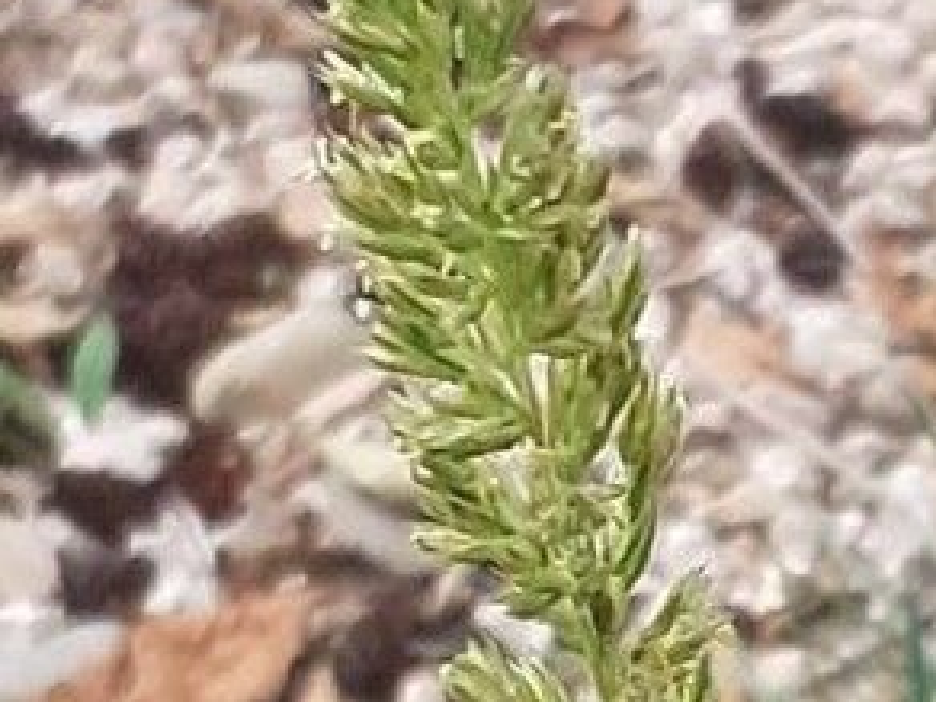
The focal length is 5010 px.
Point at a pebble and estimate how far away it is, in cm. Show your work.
Position in the image: (280, 367)
Endpoints: (193, 408), (357, 325)
Size in the image = √((357 - 193)² + (408 - 325)²) = 184 px
True size ≈ 3.2 cm
Distance from the camera = focal length · true size / size in the image = 5010 · 3.2 / 184 = 87.1 cm
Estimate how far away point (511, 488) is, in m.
0.418
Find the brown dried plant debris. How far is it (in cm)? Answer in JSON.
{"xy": [177, 684], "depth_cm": 82.4}
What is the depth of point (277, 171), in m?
0.910
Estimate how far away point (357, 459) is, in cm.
85.8
